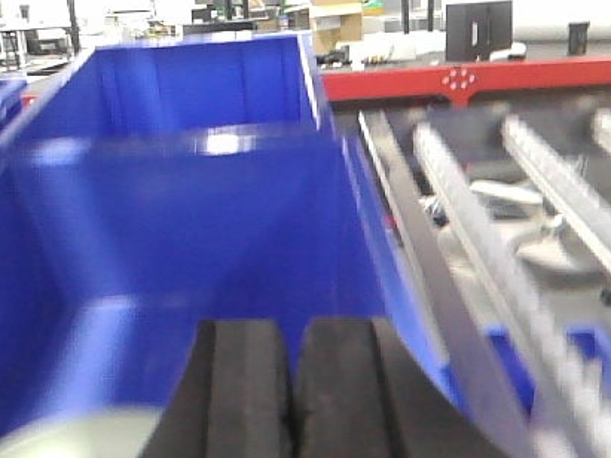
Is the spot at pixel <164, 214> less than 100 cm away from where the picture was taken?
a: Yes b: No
a
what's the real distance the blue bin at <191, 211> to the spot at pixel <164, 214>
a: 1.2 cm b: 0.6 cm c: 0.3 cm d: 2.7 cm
d
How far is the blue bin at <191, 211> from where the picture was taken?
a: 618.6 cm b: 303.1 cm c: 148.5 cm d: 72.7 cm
d
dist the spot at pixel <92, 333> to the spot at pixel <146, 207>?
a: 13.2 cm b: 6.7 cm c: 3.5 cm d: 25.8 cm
a
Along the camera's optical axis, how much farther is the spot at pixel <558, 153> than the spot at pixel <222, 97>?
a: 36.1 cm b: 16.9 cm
b
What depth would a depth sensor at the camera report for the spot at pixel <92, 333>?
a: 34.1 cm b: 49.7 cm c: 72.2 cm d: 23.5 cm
c
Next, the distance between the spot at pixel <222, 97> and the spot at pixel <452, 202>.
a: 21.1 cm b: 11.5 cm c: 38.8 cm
c
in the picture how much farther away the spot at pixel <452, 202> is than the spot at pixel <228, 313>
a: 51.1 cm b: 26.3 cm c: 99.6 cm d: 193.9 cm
b
